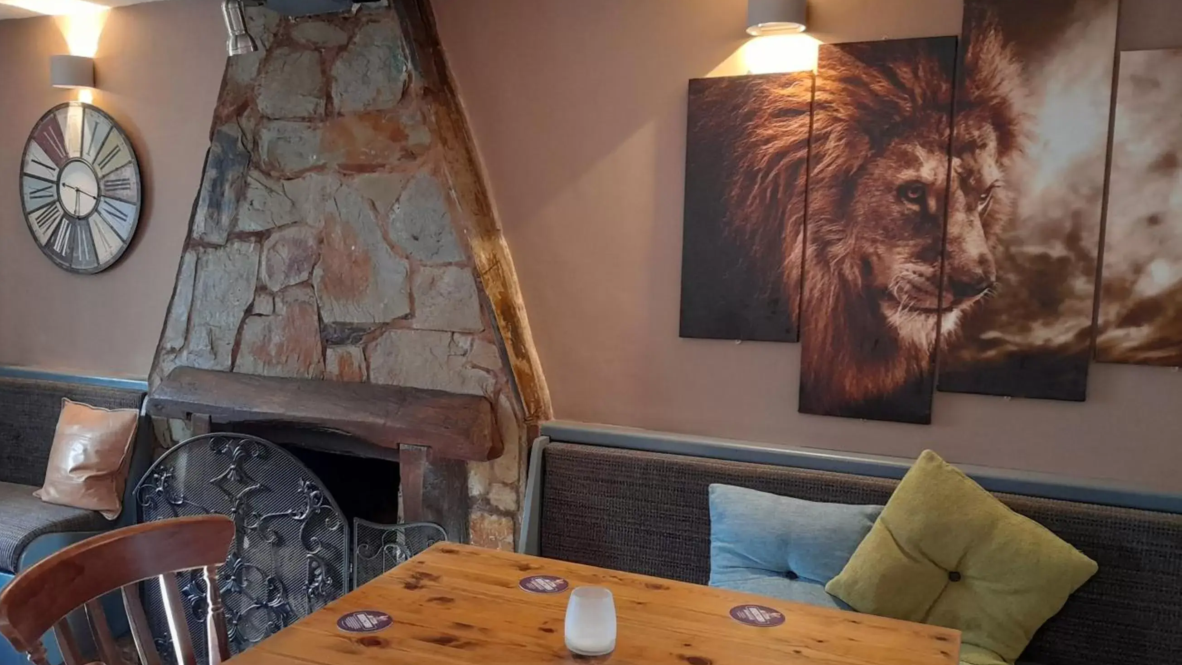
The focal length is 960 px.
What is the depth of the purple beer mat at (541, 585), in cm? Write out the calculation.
Edge pixels: (519, 584), (568, 584)
Actual span ≈ 9.8 cm
Span in pixels = 568 - 519 = 49 px
Depth = focal length · actual span / span in pixels = 960 · 9.8 / 49 = 192.0 cm
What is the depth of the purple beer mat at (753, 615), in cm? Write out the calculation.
Edge pixels: (729, 611), (784, 619)
Actual span ≈ 10.3 cm
Span in pixels = √((784 - 729)² + (619 - 611)²) = 56 px
Depth = focal length · actual span / span in pixels = 960 · 10.3 / 56 = 176.6 cm
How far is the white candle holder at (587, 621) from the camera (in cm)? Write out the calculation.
Edge pixels: (590, 585), (590, 657)
Actual span ≈ 11.8 cm
Span in pixels = 657 - 585 = 72 px
Depth = focal length · actual span / span in pixels = 960 · 11.8 / 72 = 157.3 cm
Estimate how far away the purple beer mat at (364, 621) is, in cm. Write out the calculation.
Edge pixels: (336, 622), (392, 621)
Actual span ≈ 10.0 cm
Span in pixels = √((392 - 336)² + (622 - 621)²) = 56 px
Depth = focal length · actual span / span in pixels = 960 · 10.0 / 56 = 171.4 cm
